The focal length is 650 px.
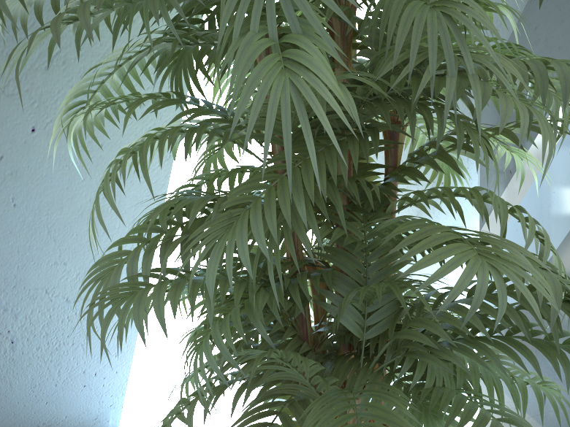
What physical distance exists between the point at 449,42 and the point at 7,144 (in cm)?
140

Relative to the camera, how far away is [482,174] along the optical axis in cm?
235

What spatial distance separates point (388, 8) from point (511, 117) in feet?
5.47

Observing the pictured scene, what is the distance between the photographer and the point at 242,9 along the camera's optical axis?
0.70 m

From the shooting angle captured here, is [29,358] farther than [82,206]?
Yes

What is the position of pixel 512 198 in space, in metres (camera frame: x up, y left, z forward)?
(0.05, -0.78, 2.23)

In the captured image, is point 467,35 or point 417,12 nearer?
point 417,12

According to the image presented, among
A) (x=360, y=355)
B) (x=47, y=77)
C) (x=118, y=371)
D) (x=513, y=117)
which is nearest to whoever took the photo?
(x=360, y=355)

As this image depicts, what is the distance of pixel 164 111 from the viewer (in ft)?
6.05

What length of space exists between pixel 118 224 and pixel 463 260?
61.7 inches

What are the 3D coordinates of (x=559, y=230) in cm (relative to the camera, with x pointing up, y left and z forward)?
(-5, -88, 208)

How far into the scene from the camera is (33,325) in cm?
218

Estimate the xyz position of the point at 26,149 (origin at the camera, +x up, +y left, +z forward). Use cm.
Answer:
(17, 69, 174)

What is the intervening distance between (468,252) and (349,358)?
441mm

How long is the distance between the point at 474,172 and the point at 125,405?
6.16ft

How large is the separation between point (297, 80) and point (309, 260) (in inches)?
16.8

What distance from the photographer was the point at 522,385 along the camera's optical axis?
94 centimetres

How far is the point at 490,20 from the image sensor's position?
0.65 metres

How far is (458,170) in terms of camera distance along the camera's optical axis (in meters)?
0.91

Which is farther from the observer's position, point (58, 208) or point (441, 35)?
point (58, 208)

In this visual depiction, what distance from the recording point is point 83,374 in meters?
2.46

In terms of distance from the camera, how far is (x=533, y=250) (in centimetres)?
217

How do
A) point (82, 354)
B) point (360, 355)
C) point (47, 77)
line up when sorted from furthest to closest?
point (82, 354) → point (47, 77) → point (360, 355)
